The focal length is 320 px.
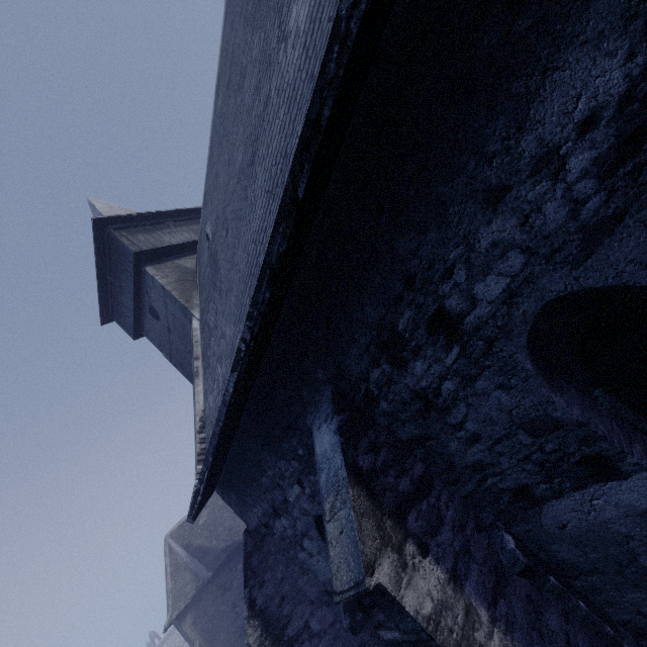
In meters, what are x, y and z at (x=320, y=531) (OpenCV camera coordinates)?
(-0.04, 3.25, 5.07)

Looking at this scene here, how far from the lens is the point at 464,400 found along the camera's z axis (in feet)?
9.02

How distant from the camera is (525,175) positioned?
1948mm

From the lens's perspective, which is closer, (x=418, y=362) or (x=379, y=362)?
(x=418, y=362)

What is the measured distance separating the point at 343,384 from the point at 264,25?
14.7 ft

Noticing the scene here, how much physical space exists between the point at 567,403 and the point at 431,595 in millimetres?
1774

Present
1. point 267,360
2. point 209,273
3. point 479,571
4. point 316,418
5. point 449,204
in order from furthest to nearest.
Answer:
point 209,273
point 267,360
point 316,418
point 479,571
point 449,204

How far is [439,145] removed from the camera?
214cm

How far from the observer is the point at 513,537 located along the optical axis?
2947mm

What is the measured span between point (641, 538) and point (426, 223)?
9.17 ft

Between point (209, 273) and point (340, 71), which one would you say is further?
point (209, 273)

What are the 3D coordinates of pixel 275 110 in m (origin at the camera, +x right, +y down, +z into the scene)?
(-0.51, -2.24, 3.41)

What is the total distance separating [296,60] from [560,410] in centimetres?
361

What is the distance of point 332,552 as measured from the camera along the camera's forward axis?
294cm

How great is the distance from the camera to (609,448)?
2.26 metres

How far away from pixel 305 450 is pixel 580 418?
10.2ft

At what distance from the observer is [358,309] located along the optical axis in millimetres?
3004

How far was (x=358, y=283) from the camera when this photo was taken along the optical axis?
2.89 meters

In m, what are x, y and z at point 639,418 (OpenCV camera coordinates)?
(2.36, 0.71, 2.42)

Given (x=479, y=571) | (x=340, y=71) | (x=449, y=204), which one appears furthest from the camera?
(x=479, y=571)

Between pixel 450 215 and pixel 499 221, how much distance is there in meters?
0.32

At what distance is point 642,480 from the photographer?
2.22 m

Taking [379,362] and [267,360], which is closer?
[379,362]
